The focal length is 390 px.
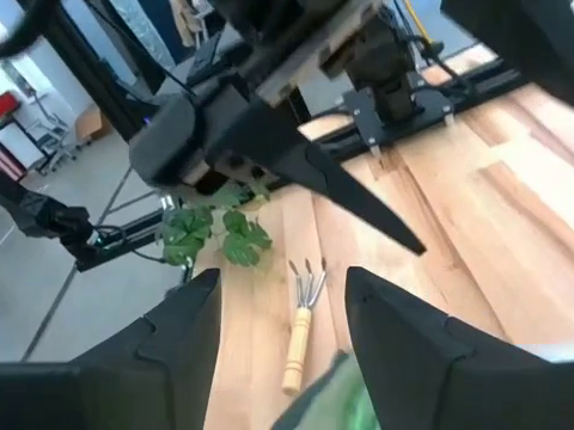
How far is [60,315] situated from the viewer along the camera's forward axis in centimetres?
226.8

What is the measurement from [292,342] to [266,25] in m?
0.318

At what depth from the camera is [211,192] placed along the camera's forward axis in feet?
0.562

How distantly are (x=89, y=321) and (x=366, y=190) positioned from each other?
2346mm

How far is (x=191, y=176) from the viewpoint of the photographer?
15.1 centimetres

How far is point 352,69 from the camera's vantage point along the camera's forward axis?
0.540 meters

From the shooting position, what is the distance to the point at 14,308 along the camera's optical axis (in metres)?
2.615

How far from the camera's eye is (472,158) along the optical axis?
0.495 meters

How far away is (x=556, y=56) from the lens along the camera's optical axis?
0.409 ft

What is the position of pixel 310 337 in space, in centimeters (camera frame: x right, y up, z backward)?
(2.3, -12.6, -40.0)

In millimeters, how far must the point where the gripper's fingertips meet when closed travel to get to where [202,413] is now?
41

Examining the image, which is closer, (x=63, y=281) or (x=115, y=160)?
(x=63, y=281)

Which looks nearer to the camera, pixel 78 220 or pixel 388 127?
pixel 388 127

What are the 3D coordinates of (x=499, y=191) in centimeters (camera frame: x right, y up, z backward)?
(22.6, 2.5, -43.9)

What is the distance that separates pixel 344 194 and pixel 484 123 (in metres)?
0.478

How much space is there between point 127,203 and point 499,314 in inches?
123.98

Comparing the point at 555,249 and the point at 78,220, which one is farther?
the point at 78,220

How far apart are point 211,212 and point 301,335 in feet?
0.675

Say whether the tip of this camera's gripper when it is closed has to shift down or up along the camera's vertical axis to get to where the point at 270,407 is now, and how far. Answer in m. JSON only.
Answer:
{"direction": "down", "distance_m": 0.160}

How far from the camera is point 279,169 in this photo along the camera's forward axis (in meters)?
0.138

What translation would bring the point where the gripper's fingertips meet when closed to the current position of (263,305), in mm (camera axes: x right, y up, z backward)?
(-29, -88, -349)

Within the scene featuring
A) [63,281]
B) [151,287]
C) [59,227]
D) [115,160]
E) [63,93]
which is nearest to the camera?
[59,227]

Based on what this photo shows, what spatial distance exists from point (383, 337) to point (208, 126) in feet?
0.302

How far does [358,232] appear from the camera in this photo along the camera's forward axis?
1.586 ft

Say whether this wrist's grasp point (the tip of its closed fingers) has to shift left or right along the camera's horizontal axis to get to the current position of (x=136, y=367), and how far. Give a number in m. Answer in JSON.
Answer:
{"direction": "left", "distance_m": 0.022}

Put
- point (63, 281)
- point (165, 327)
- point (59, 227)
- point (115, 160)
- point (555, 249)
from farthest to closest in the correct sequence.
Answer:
1. point (115, 160)
2. point (63, 281)
3. point (59, 227)
4. point (555, 249)
5. point (165, 327)

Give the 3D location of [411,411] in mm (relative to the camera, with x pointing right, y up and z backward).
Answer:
(23, -37, -74)
